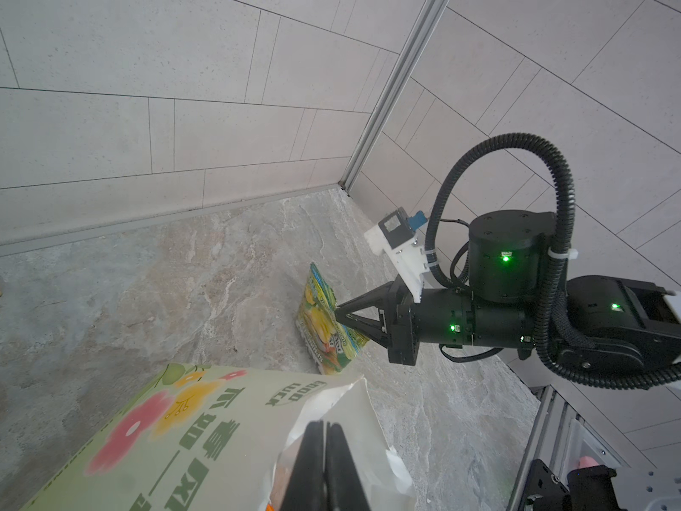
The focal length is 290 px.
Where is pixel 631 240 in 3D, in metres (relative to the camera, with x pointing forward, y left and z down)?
(0.577, -0.538, -0.023)

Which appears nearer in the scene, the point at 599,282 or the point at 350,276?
the point at 599,282

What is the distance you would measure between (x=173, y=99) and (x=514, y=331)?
0.53m

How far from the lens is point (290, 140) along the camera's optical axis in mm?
660

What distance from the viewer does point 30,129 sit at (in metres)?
0.34

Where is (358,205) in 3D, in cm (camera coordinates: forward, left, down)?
(84.7, -4.8, -13.1)

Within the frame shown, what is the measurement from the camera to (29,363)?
303mm

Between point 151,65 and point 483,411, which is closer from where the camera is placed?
point 151,65

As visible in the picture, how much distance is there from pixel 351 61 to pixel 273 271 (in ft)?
1.46

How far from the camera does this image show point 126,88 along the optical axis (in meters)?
0.38

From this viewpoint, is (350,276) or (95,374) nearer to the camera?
(95,374)

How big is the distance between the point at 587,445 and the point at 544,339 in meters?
0.59

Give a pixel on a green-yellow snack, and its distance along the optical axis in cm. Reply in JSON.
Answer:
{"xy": [323, 328], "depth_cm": 42.6}

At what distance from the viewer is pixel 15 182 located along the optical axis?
35.7 centimetres

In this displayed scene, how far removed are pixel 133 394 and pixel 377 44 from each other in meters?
0.74

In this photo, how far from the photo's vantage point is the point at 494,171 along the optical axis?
2.233 ft

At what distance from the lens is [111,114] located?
15.27 inches

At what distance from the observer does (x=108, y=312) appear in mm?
375
